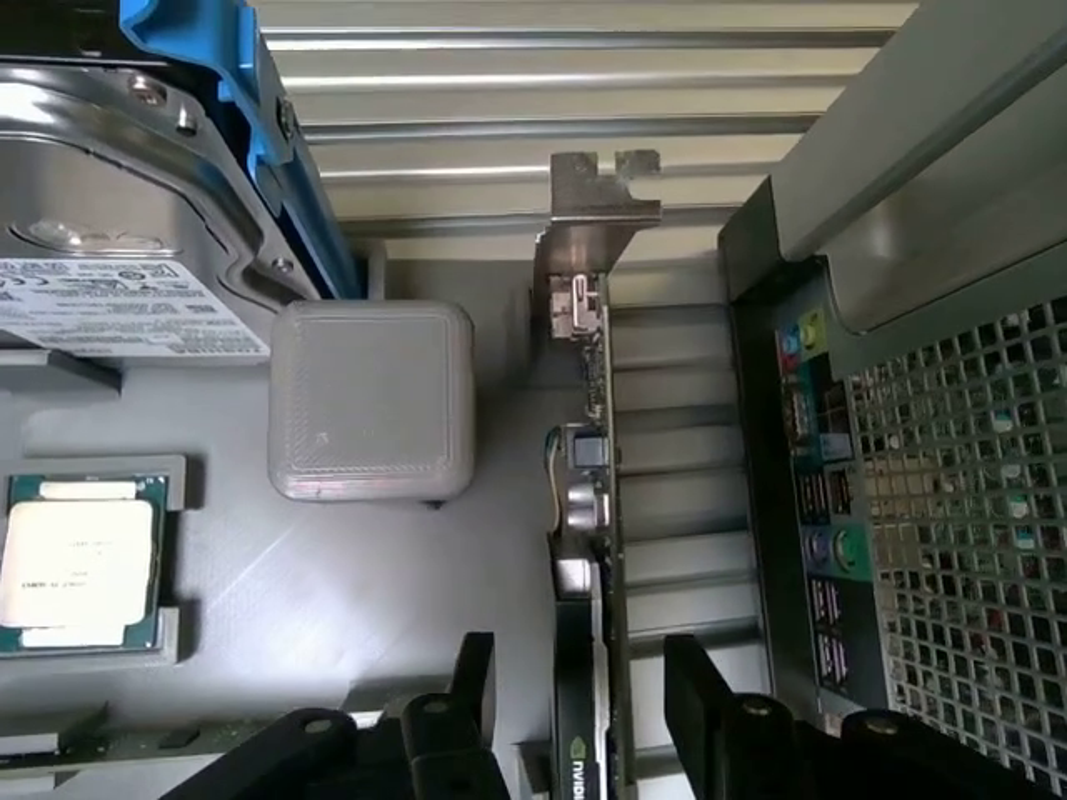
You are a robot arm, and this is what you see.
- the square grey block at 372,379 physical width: 2.8 centimetres
